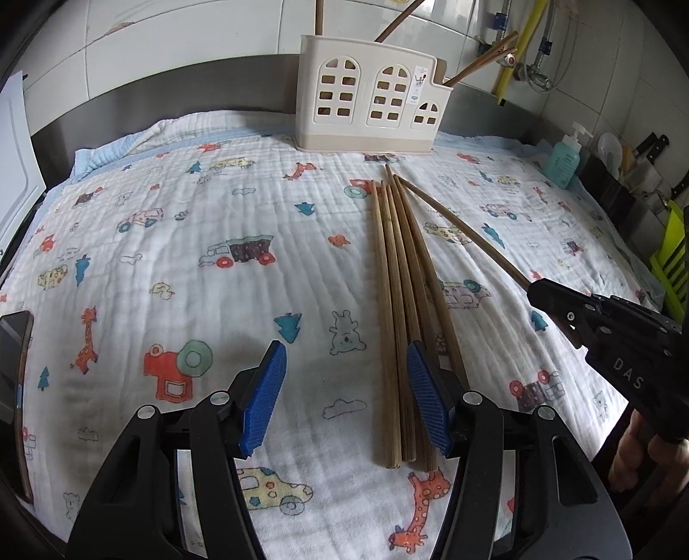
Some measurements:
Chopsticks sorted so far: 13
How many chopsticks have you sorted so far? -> 13 chopsticks.
Tell me: the surface at 299,281 or the surface at 384,390, which is nearer the camera? -> The nearer one is the surface at 384,390.
Need the closer of the printed cloth at 172,259 and the cream utensil holder at 370,99 to the camera. -> The closer one is the printed cloth.
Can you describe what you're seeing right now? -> I see several wooden chopsticks lying on a cloth printed with animals and vehicles, with a utensil holder behind them, my gripper in front and another black gripper held by a hand on the right.
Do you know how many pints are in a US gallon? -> There are eight pints in a US gallon.
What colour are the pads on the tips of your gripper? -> The pads on my gripper tips are blue.
The surface at 355,159 is it farther from camera than the surface at 351,448? Answer yes or no. -> yes
From the camera, how far is the single chopstick at 473,236 (cm)? Roughly is fine. -> Its depth is about 20 centimeters.
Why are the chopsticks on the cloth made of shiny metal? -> They aren't metal; the chopsticks on the cloth look wooden.
